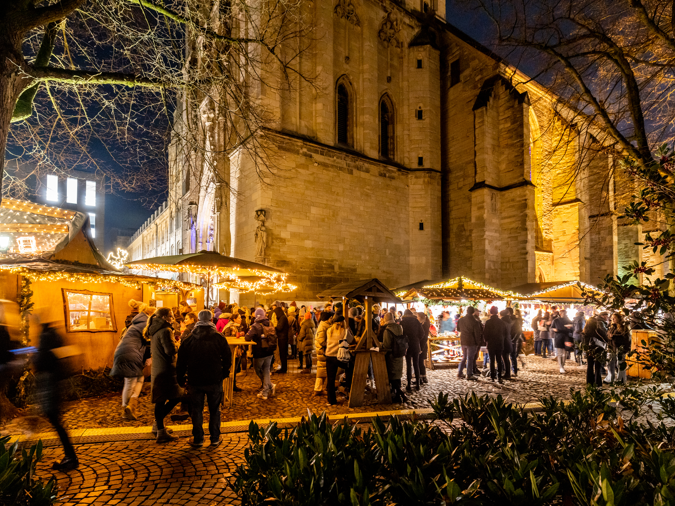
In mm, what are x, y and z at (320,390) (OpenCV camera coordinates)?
(-310, 2439, 7025)

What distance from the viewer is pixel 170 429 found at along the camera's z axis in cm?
478

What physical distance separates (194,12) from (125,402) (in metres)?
5.49

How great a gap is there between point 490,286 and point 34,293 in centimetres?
1449

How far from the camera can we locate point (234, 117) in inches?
609

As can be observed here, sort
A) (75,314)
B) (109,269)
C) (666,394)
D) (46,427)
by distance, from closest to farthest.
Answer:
(666,394) → (46,427) → (75,314) → (109,269)

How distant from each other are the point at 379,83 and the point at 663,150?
17.9 metres

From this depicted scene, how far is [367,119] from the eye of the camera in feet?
58.5

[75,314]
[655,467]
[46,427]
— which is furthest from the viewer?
[75,314]

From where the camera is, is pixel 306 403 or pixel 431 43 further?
pixel 431 43

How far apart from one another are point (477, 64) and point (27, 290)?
1938 cm

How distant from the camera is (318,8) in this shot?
52.3ft

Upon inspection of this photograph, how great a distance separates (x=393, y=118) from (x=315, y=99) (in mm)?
4716

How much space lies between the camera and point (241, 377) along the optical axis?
28.3ft

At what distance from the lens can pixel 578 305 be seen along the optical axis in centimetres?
1453

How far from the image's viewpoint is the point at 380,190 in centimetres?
1797

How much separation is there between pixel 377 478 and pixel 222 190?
15.7 m

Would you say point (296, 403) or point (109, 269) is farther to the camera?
point (109, 269)

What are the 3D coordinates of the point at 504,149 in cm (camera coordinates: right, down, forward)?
(764, -475, 1822)

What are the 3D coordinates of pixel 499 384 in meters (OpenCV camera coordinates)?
(3.29, 2.66, 8.06)

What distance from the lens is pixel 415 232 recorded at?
18854 millimetres

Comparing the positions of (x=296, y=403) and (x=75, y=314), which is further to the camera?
(x=75, y=314)

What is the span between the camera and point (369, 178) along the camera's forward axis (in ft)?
57.8
